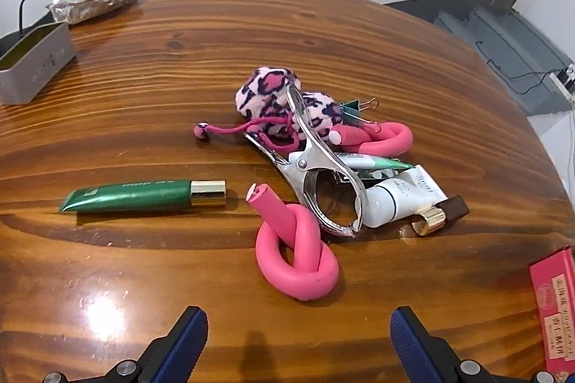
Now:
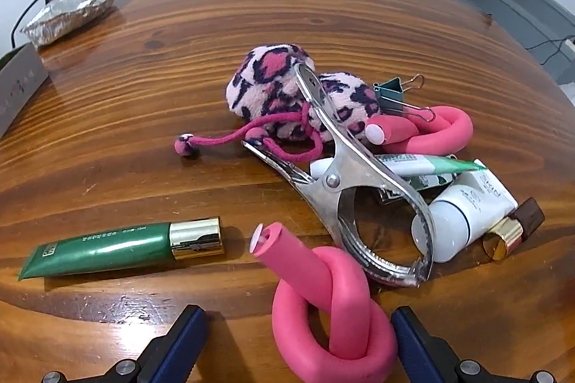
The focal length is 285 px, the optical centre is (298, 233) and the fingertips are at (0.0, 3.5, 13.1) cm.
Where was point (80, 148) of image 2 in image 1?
[111, 121]
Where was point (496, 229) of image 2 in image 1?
[422, 212]
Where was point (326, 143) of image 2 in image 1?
[301, 141]
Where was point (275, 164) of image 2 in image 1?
[265, 150]
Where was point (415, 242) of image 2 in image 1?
[356, 213]
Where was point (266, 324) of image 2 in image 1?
[250, 253]
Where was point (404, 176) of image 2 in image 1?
[353, 168]
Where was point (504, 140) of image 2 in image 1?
[451, 153]
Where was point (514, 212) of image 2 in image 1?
[440, 203]
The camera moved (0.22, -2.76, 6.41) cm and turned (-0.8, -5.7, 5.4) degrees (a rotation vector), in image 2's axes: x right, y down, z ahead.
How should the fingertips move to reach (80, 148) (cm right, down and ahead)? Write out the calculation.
Match in image 1: (111, 121)
Lens distortion: too large to triangulate
Depth by eye ≈ 15.6 cm
Right of the camera ≈ -16.0 cm
Down from the camera ≈ -6.2 cm
From the fingertips = (right, down, depth) − fingertips = (-16.0, -6.2, 15.6) − (0.0, 3.5, 13.1) = (-16.0, -9.7, 2.5) cm
Between the fingers? no
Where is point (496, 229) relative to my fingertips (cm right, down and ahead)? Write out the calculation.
Match in image 1: (422, 212)
Lens distortion: too large to triangulate
Depth by eye ≈ 13.6 cm
Right of the camera ≈ 11.4 cm
Down from the camera ≈ -0.3 cm
From the fingertips = (right, down, depth) − fingertips = (11.4, -0.3, 13.6) − (0.0, 3.5, 13.1) = (11.4, -3.8, 0.5) cm
Between the fingers? no
